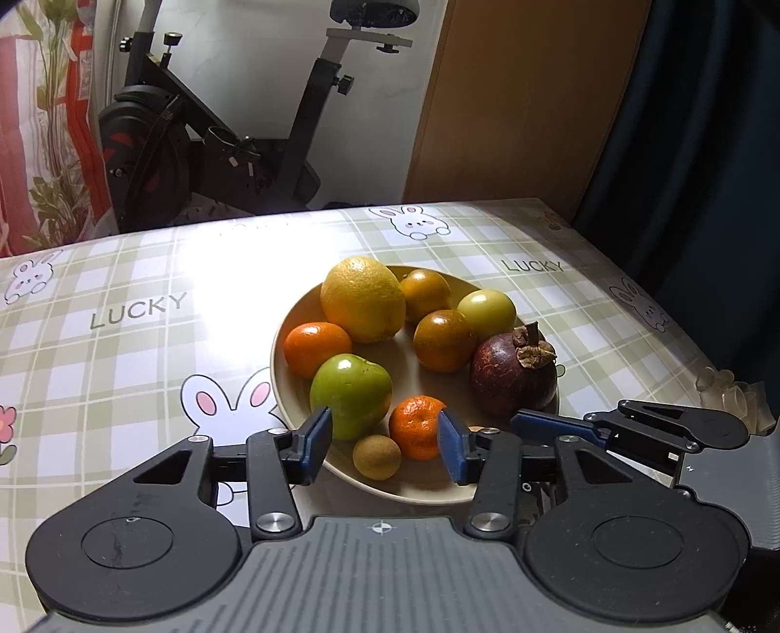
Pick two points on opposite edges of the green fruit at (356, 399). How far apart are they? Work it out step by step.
Actual span ≈ 4.3 cm
Endpoints: (328, 360), (374, 424)
Span in the image = sqrt((374 - 328)^2 + (424 - 360)^2) = 79 px
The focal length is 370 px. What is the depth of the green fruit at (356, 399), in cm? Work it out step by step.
Depth = focal length * actual span / span in the image = 370 * 4.3 / 79 = 20.1 cm
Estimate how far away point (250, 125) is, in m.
1.033
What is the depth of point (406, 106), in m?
1.024
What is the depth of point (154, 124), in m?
0.738
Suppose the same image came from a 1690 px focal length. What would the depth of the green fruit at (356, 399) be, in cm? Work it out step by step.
Depth = focal length * actual span / span in the image = 1690 * 4.3 / 79 = 92.0 cm
